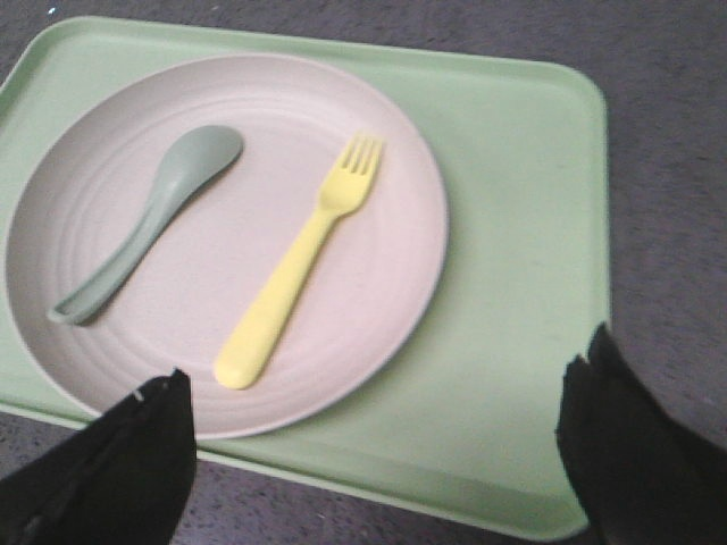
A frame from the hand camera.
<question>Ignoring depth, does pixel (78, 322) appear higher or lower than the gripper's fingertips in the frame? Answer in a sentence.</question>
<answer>Pixel (78, 322) is higher in the frame.</answer>
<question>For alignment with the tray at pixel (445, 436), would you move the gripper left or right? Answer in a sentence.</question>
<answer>The side of the gripper that the tray at pixel (445, 436) is on is the right.</answer>
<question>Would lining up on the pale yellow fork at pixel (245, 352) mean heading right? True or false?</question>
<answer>False</answer>
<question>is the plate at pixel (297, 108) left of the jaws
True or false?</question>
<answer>True</answer>
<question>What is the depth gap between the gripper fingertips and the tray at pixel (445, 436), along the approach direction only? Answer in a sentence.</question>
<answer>The approach depth from the fingertips to the tray at pixel (445, 436) is about 11.5 cm.</answer>
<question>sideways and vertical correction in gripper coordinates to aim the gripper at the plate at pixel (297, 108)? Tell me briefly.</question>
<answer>Move 4.3 cm left and 3.7 cm up.</answer>
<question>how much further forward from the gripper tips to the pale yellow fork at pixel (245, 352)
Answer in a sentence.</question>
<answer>In the pointing direction, the distance still to close between the jaws and the pale yellow fork at pixel (245, 352) is 13.8 cm.</answer>
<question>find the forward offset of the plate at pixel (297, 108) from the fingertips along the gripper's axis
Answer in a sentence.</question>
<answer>Only counting the approach direction, the plate at pixel (297, 108) is forward of the fingertip plane by 25.5 cm.</answer>
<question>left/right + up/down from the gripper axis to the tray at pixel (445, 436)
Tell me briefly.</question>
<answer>Go 3.6 cm right and 9.6 cm down.</answer>
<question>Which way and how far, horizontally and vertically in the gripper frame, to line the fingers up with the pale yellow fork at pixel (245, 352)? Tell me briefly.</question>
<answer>The gripper should go 5.9 cm left and 6.6 cm down.</answer>
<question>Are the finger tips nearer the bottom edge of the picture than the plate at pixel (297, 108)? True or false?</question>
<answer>True.</answer>
